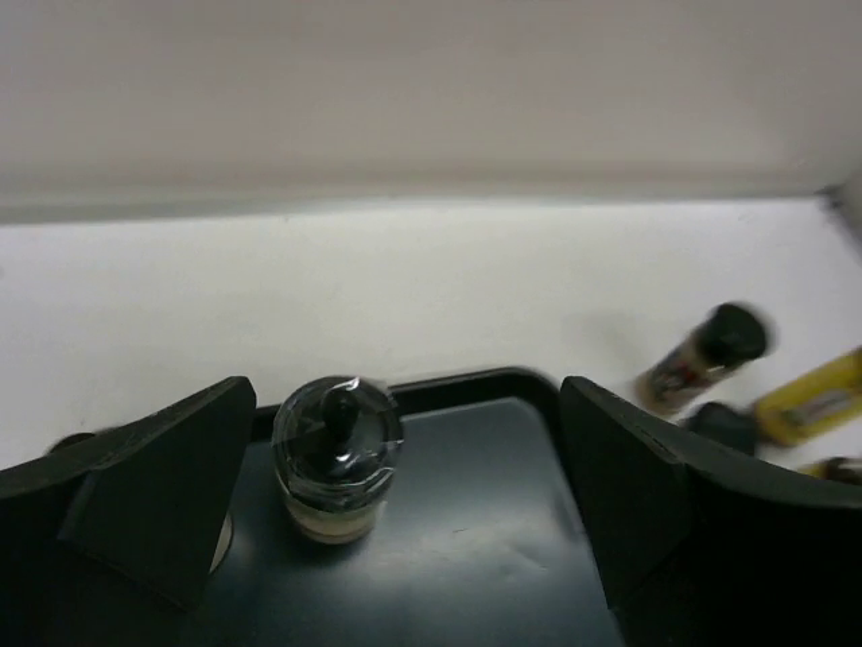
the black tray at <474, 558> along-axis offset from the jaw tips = 0.018 meters
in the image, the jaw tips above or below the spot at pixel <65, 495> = above
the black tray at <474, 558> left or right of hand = right
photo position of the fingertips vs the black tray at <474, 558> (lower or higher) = higher
